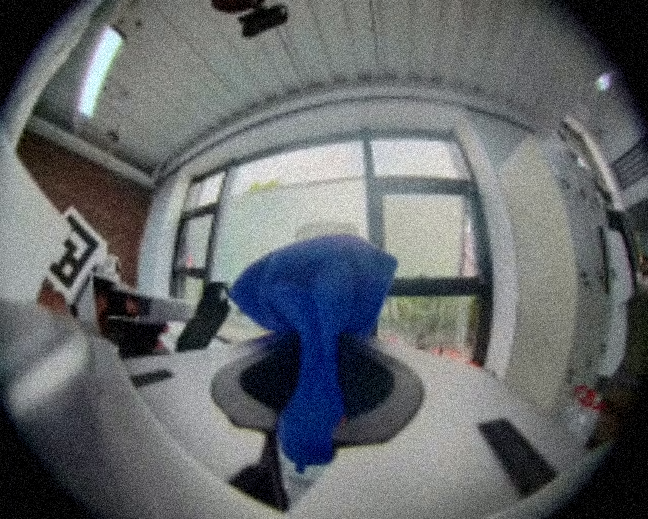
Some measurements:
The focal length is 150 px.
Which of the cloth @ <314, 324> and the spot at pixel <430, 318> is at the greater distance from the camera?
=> The spot at pixel <430, 318>.
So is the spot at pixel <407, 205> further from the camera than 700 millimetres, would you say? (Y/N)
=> Y.
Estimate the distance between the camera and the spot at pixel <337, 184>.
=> 1305 millimetres.
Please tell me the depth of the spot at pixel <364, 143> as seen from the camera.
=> 1221 millimetres.
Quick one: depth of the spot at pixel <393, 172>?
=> 1214 millimetres.
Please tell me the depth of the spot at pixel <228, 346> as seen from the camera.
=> 64 millimetres.
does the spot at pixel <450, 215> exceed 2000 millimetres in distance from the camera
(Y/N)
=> N.
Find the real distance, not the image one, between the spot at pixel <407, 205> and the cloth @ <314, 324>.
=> 1356 millimetres.
